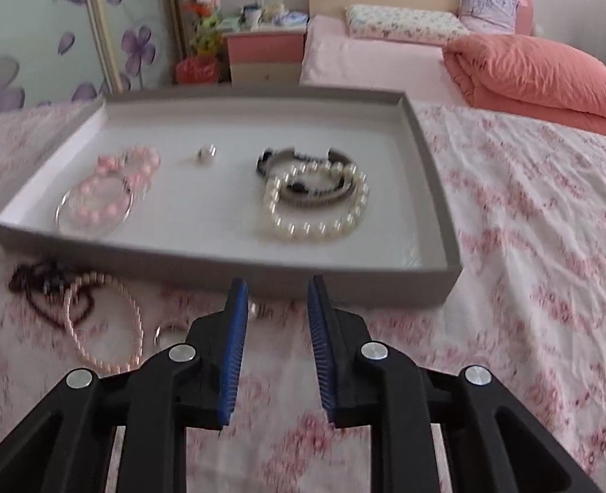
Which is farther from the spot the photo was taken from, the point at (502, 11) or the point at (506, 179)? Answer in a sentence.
Of the two, the point at (502, 11) and the point at (506, 179), the farther is the point at (502, 11).
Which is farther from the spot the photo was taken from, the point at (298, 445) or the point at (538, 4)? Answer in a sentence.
Of the two, the point at (298, 445) and the point at (538, 4), the farther is the point at (538, 4).
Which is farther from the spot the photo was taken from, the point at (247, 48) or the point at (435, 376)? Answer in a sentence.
Of the two, the point at (247, 48) and the point at (435, 376), the farther is the point at (247, 48).
